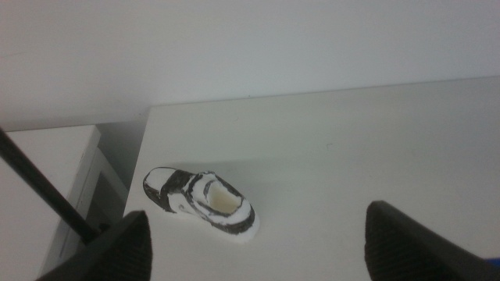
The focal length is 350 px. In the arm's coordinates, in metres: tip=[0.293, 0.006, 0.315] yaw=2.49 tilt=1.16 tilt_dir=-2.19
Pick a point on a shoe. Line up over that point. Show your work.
Shoe: pixel (201, 200)
Where the gripper would land: below the picture
Offset right in the picture ≈ -0.078 m
Offset up in the picture ≈ 0.167 m
Picture right, in the arm's axes = (cos(yaw), sin(yaw)) = (cos(2.49), sin(2.49)) = (-0.795, 0.606)
Picture up, in the arm's axes = (-sin(yaw), cos(yaw)) = (-0.606, -0.795)
Move = offset right * picture right + offset up * picture up = -0.078 * (-0.795, 0.606) + 0.167 * (-0.606, -0.795) = (-0.039, -0.180) m
New position = tip + move = (0.293, 0.006) + (-0.039, -0.180) = (0.254, -0.174) m
Distance to move = sqrt((-0.039)^2 + (-0.180)^2) = 0.184 m
Lined up before moving (within 0.02 m)? 0.184 >= 0.02, so no
